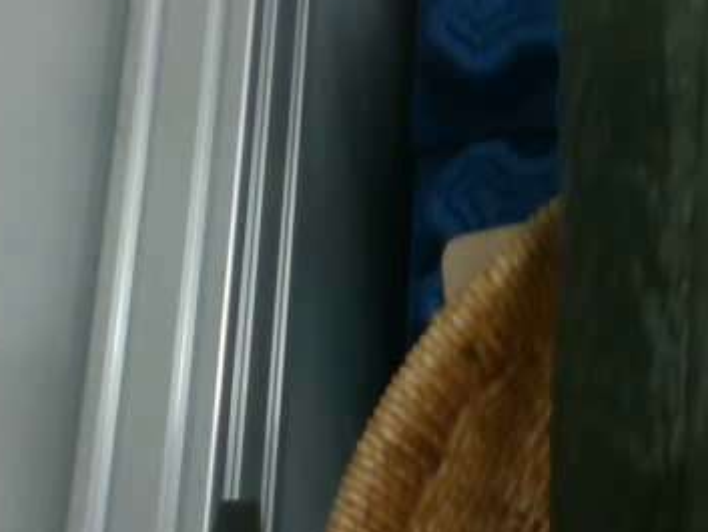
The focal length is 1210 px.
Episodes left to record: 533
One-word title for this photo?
Basket

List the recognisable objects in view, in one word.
Basket

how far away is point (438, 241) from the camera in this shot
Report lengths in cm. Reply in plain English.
Close to 61.3 centimeters.

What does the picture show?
A brown woven basket sits between ridged silvery metal strips on the left and a dark upright surface on the right, with something blue and patterned behind it.

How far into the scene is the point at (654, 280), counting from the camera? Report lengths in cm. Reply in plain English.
Roughly 21.8 centimeters.

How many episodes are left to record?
There are 533 episodes left to record.

